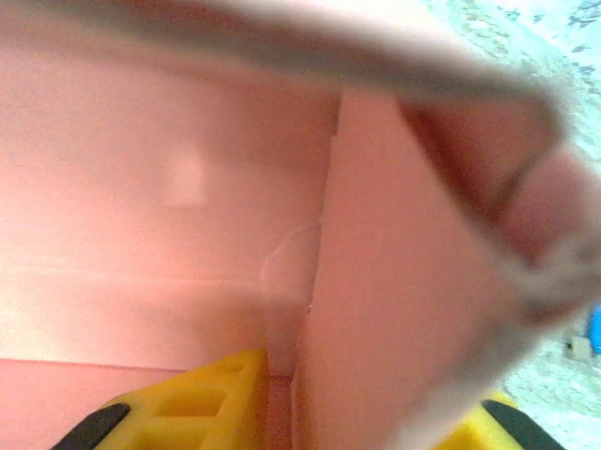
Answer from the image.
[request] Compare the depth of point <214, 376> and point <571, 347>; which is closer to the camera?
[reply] point <214, 376>
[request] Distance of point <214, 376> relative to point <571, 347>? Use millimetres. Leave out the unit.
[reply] 303
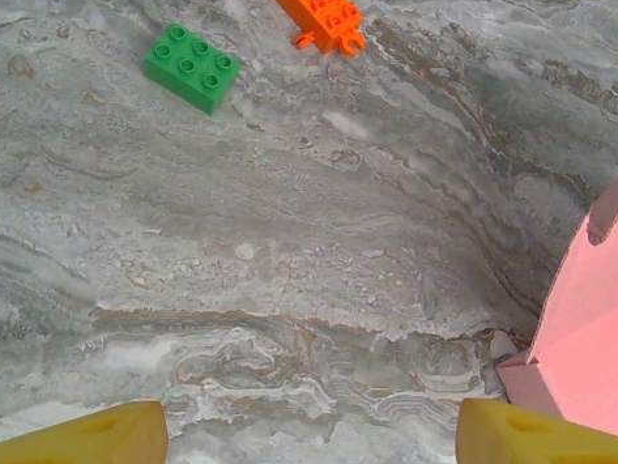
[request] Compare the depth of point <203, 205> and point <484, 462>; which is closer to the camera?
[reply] point <484, 462>
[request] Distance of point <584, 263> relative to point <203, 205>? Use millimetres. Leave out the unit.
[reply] 205
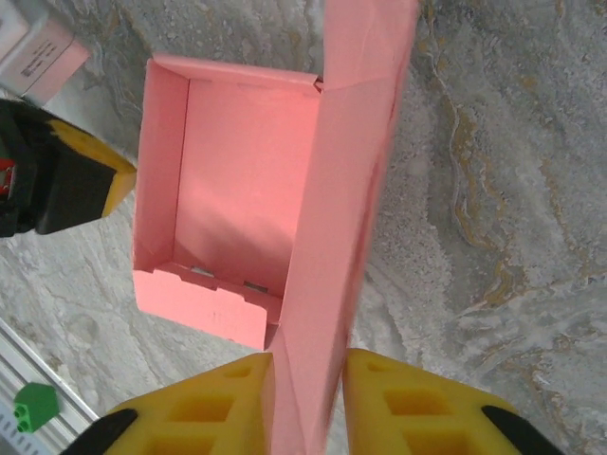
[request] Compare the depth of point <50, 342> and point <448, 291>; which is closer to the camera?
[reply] point <448, 291>
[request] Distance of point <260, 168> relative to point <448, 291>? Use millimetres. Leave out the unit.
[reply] 151
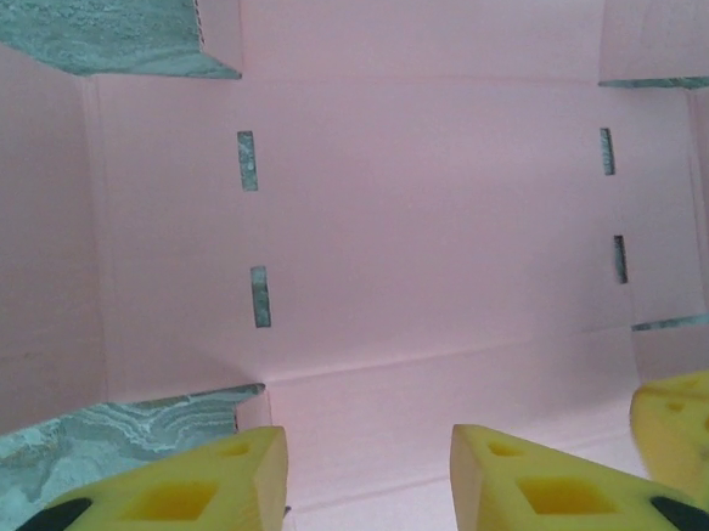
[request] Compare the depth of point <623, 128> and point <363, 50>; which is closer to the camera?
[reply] point <363, 50>
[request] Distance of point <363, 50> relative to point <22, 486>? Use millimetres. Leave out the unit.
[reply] 177
